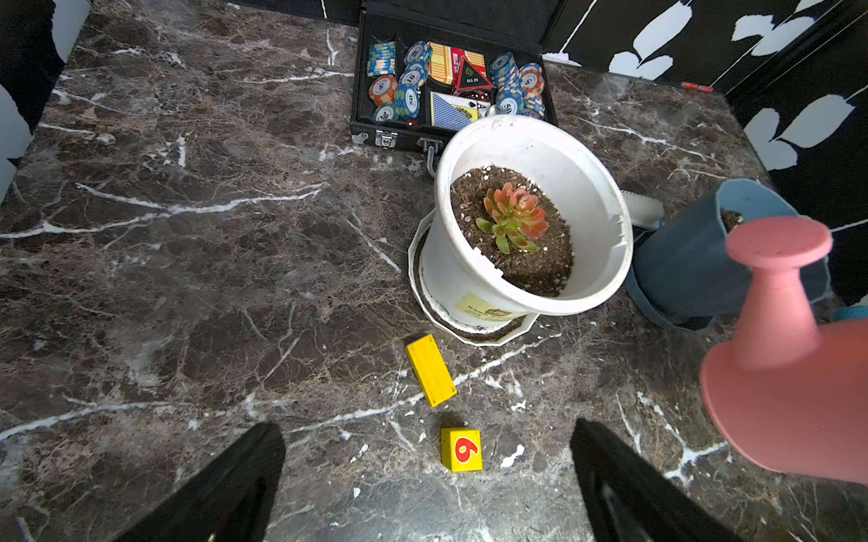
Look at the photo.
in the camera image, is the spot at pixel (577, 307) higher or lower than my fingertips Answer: higher
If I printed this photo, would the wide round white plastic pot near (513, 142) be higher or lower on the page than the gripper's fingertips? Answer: higher
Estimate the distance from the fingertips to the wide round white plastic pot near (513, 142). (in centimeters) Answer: roughly 25.2 cm
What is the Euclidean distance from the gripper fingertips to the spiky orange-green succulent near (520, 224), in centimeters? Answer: roughly 20.3 cm
